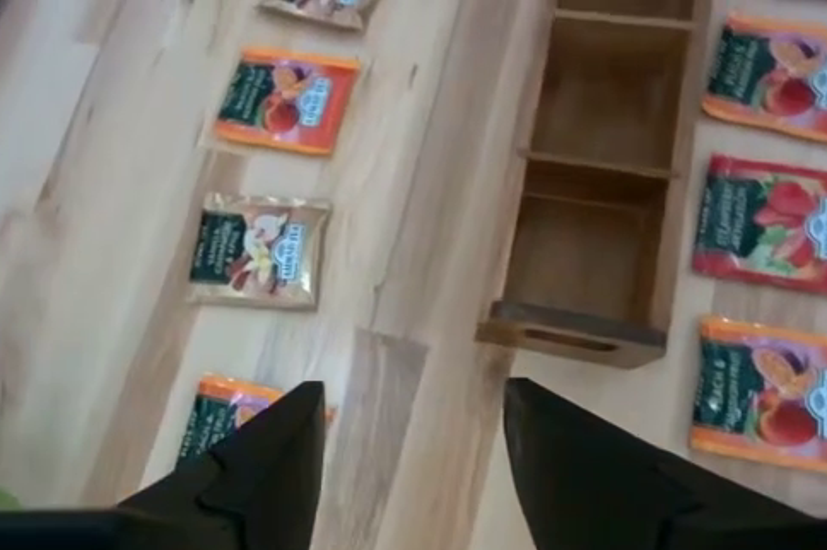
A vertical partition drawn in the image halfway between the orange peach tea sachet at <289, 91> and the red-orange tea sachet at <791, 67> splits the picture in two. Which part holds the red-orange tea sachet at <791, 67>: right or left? right
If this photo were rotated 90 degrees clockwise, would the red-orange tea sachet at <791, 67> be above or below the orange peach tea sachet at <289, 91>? below
